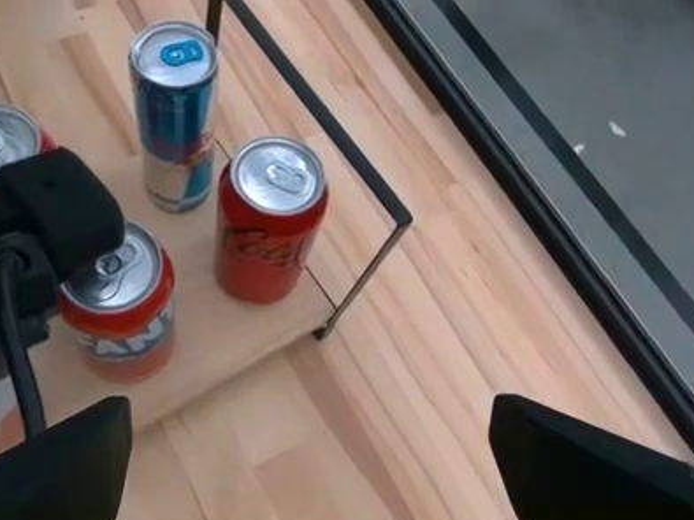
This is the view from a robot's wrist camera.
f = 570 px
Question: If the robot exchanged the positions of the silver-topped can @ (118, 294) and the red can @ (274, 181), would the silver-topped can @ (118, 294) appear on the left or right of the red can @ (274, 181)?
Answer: right

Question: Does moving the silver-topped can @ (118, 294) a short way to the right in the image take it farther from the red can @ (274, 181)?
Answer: no

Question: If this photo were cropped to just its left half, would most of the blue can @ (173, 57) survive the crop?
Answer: yes

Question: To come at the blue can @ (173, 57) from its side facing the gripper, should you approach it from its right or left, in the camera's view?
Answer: right

